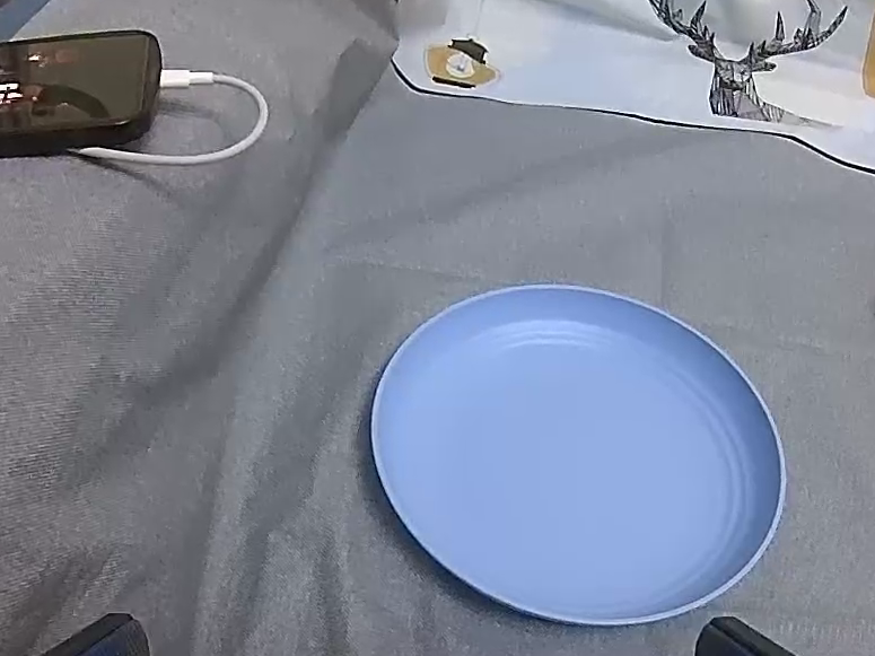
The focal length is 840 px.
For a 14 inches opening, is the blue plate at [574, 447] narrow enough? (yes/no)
Yes
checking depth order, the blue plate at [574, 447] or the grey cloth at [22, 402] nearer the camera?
The grey cloth
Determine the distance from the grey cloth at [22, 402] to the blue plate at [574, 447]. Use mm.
247 millimetres
